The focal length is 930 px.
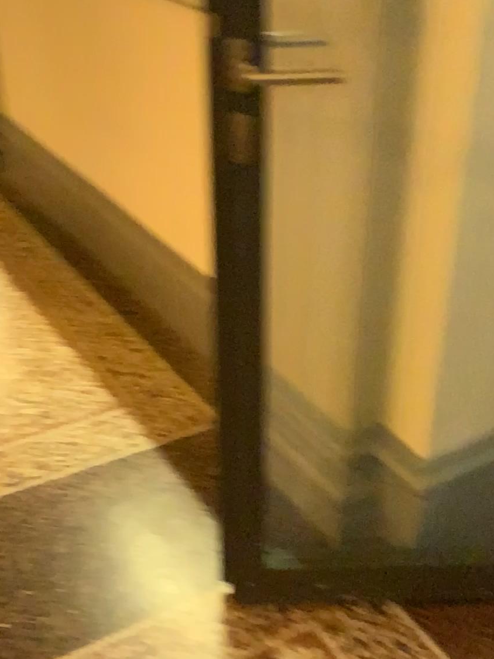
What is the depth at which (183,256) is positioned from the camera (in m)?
2.72

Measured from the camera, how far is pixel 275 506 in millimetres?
1960

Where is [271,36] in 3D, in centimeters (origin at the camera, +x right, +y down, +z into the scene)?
(3, -41, 132)

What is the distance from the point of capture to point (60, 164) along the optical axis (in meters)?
3.58

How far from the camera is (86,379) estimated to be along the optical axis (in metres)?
2.60

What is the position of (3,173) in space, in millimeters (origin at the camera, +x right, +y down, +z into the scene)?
(-1031, -660, 4025)

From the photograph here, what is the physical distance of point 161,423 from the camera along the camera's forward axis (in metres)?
2.39

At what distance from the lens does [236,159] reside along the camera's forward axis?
55.2 inches

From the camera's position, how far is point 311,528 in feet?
6.30

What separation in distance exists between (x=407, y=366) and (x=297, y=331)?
0.30m

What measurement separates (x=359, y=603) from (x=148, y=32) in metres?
1.69

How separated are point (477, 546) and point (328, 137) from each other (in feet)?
2.85

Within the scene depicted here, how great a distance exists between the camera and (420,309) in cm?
178

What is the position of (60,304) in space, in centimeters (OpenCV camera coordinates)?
(-60, -8, 301)

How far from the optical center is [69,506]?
6.91ft

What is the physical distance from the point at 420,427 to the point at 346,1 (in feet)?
2.71
